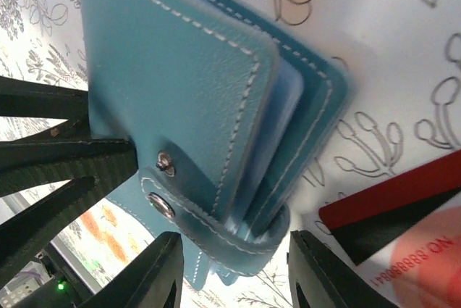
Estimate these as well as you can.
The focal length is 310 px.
**Question:** how far left right up down to get on the card holder at <184, 57>
Reply in plain English.
**Answer:** You'd go 1.3 centimeters to the left and 5.8 centimeters up.

